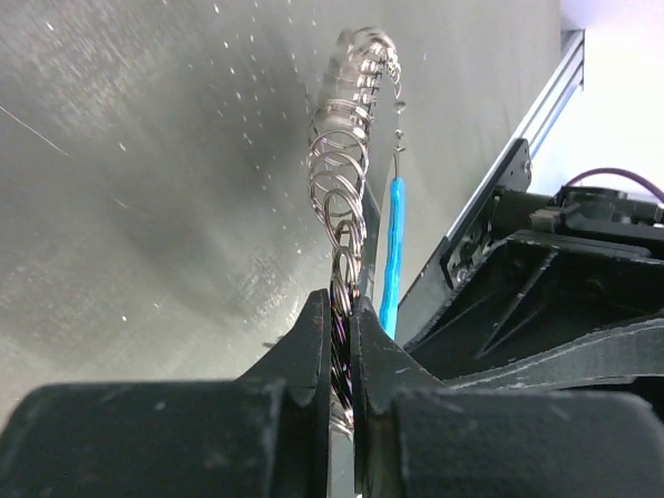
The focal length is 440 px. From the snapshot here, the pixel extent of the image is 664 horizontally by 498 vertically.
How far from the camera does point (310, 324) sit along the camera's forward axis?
11.2cm

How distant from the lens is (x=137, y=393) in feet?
0.112

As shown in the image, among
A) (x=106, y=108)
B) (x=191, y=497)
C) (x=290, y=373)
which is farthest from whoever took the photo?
(x=106, y=108)

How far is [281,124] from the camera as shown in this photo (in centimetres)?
24.4

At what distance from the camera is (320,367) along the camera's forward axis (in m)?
0.086

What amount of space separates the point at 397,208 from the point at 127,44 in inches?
6.11

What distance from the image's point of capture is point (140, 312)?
21.0 cm

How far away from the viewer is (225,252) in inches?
9.36

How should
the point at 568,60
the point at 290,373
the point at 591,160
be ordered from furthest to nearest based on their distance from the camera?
1. the point at 591,160
2. the point at 568,60
3. the point at 290,373

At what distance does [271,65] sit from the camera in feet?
0.752

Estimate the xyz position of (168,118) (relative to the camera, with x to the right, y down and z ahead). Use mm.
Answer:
(-73, -59, 196)

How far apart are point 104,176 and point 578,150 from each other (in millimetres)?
730

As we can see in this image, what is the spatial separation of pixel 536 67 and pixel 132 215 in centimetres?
48.0

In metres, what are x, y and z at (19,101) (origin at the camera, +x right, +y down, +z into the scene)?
(-0.111, -0.052, 0.156)

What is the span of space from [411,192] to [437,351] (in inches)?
9.07

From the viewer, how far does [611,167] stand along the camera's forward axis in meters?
0.710

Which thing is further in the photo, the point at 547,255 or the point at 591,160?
the point at 591,160

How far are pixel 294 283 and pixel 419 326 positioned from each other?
0.183 m

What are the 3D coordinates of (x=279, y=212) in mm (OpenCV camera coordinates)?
(-31, -22, 259)

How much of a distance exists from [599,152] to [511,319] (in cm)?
70.1

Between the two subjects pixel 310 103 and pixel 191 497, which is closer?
pixel 191 497

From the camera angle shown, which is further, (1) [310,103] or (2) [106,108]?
(1) [310,103]

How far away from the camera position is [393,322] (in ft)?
0.738
